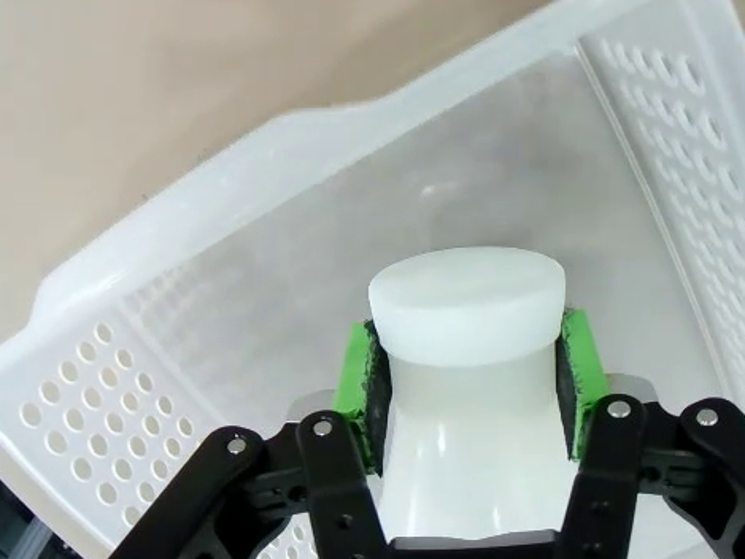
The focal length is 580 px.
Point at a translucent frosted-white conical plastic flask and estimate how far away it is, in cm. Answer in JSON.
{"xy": [466, 318], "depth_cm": 12.3}
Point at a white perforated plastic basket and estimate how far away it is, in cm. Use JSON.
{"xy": [599, 137], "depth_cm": 16.7}
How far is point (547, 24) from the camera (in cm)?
9.6
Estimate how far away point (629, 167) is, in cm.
17.1
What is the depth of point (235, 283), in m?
0.176
